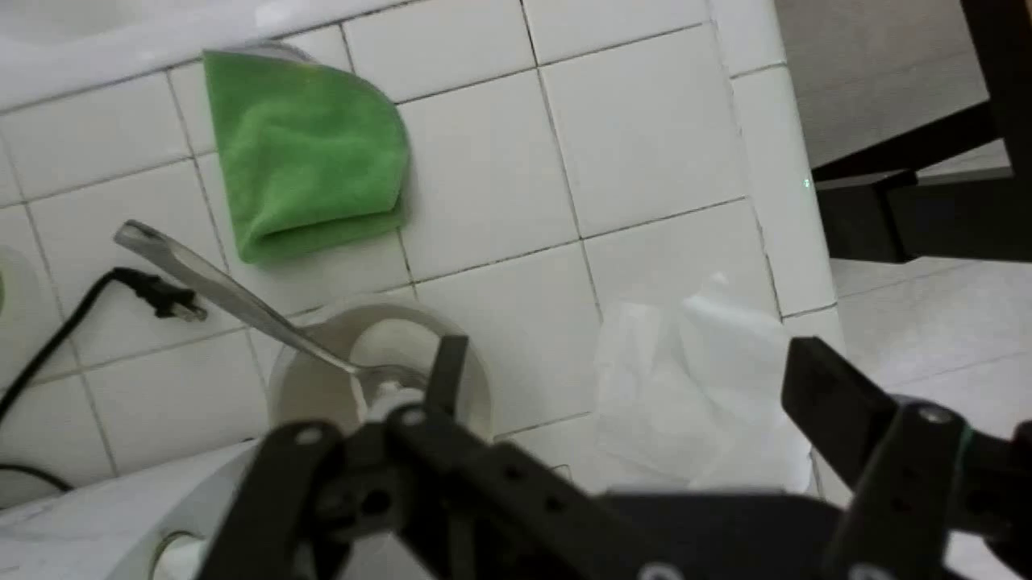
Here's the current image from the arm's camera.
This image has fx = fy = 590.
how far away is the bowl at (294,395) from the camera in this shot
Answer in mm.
In this image, the depth of the bowl at (294,395) is roughly 338 mm.

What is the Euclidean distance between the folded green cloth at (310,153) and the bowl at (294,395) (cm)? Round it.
The real-world distance between the folded green cloth at (310,153) and the bowl at (294,395) is approximately 14 cm.

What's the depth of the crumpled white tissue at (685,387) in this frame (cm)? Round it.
Measured from the camera, the crumpled white tissue at (685,387) is 34 cm away.

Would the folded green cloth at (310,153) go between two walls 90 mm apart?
no

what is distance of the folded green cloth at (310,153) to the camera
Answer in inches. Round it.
The distance between the lens and the folded green cloth at (310,153) is 14 in.

